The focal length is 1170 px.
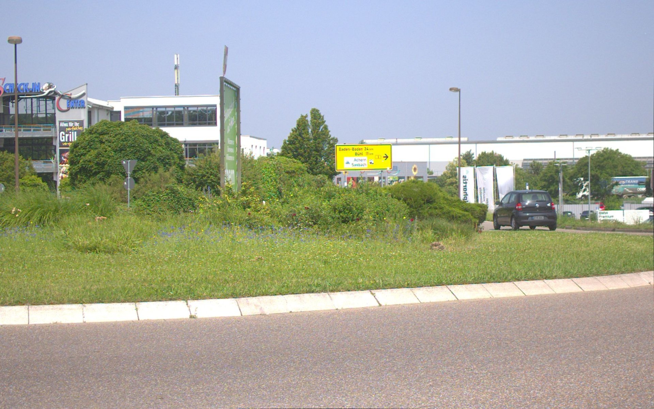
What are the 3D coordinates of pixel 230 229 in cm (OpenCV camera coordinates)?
(-140, 43, 1722)

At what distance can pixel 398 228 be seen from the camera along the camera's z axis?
725 inches

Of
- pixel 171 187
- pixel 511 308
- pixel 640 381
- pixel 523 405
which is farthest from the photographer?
pixel 171 187

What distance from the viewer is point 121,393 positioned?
7.76 metres

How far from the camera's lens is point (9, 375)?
8362 millimetres

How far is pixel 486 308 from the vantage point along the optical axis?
40.2 ft

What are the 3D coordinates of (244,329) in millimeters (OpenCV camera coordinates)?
(-732, 1173, 10659)

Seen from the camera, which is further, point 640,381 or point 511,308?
point 511,308

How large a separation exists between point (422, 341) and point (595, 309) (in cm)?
303

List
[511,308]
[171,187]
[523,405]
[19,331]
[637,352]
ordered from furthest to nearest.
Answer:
[171,187]
[511,308]
[19,331]
[637,352]
[523,405]

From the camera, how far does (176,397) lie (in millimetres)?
7566

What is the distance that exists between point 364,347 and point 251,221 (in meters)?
9.60

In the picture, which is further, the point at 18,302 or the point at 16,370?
the point at 18,302

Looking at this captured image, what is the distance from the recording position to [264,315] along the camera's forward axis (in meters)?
11.7

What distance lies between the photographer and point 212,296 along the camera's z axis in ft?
38.8

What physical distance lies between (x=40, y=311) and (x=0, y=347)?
54.8 inches

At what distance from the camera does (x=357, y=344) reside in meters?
9.81

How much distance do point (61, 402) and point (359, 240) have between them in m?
10.6

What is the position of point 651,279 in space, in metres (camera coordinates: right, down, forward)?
(4.22, 1.02, 15.06)

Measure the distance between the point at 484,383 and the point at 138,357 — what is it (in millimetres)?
2752

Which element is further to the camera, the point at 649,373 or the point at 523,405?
the point at 649,373

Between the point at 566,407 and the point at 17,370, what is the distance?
3.96 m

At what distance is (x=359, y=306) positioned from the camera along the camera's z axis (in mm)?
12138
